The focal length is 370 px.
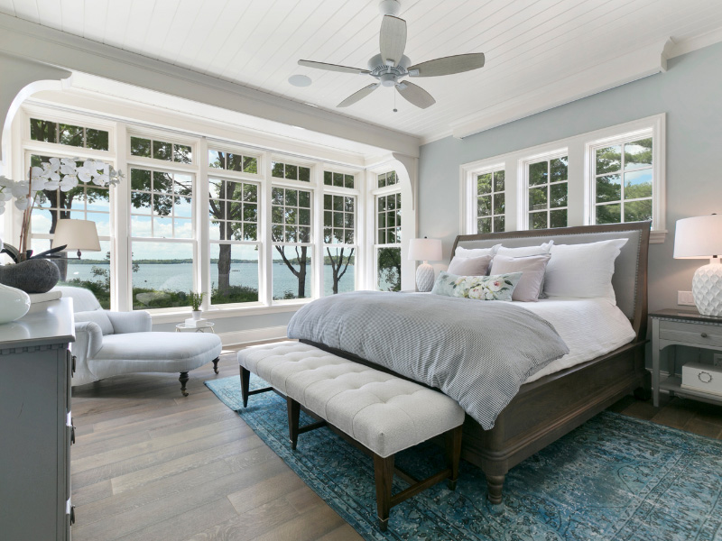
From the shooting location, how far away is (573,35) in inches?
117

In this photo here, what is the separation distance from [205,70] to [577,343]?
3.86 m

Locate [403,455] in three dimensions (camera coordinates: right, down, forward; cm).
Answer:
(24, 105, 211)

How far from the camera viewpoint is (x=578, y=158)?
12.3ft

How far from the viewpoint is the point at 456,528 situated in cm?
152

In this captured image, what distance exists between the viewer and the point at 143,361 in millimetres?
2934

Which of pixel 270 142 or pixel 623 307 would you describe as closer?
pixel 623 307

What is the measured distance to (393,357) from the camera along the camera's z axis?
6.89 ft

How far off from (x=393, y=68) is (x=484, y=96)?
6.13 feet

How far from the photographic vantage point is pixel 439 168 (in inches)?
203

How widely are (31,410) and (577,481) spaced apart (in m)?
2.22

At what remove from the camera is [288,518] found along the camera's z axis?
1.59m

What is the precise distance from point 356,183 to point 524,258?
3.75 metres

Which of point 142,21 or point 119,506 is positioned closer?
point 119,506

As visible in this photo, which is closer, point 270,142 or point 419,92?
point 419,92

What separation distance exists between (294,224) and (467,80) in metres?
3.11

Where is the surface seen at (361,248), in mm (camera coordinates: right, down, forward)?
(8, -382, 6414)

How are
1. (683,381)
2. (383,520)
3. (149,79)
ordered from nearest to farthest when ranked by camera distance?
(383,520)
(683,381)
(149,79)

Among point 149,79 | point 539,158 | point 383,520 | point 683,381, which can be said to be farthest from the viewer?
point 539,158

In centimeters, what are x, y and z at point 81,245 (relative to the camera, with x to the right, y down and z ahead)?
(-238, -21, 316)

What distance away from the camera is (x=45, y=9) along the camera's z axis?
265 centimetres

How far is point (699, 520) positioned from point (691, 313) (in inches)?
69.0

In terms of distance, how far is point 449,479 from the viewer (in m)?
1.78
